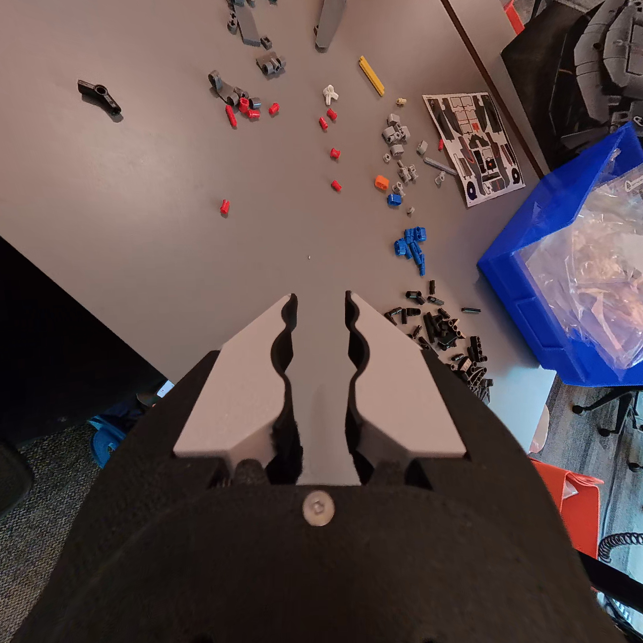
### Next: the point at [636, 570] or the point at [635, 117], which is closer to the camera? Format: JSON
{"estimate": "point at [635, 117]"}

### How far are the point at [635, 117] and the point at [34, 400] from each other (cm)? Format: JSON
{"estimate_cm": 83.7}

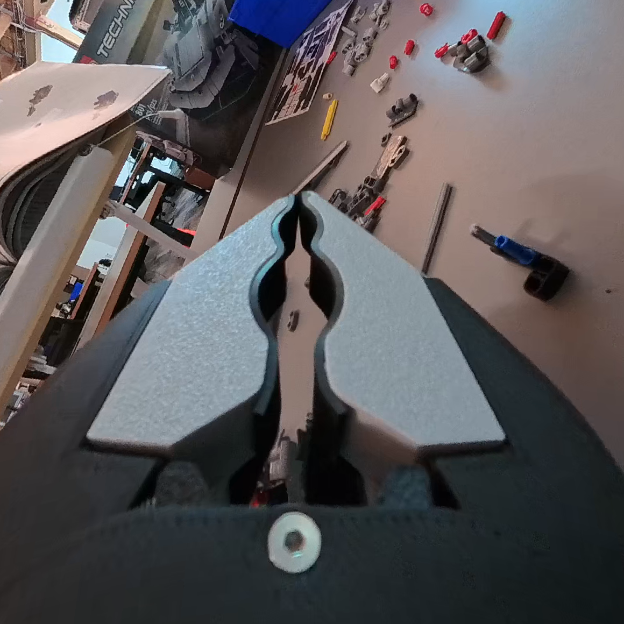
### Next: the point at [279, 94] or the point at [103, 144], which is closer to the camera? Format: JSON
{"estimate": "point at [103, 144]"}

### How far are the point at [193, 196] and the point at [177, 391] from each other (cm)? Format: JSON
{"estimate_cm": 489.8}

